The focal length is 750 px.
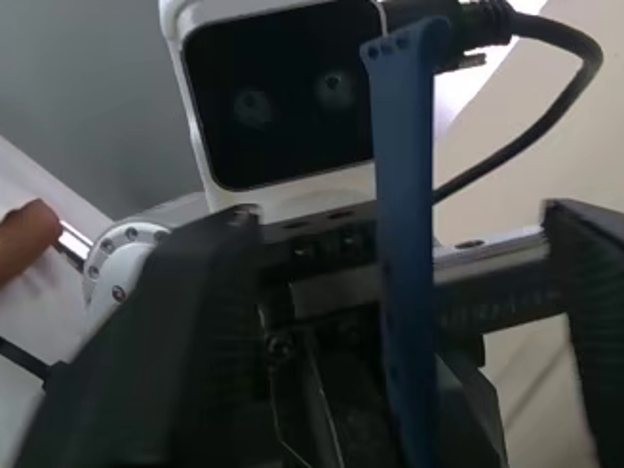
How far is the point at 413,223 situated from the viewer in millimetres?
97

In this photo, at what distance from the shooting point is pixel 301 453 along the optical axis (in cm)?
13.3

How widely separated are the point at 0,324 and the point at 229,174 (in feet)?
4.407

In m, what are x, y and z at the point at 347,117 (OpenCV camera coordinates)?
(0.008, -0.026, 0.168)

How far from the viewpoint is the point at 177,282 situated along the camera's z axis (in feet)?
0.250

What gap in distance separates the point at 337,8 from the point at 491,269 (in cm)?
6.6

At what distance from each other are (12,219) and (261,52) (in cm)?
133.9

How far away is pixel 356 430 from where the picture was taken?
12.1 centimetres

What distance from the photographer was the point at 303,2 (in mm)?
153

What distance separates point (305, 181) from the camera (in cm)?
17.5

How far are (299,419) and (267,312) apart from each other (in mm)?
29

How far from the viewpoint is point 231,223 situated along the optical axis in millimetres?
91

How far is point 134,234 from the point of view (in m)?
0.271

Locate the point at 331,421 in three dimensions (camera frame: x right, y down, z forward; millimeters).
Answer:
(3, 30, 126)

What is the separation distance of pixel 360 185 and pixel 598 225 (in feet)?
0.312

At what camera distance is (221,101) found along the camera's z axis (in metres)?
0.160

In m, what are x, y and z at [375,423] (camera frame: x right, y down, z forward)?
(0.010, 0.029, 0.122)
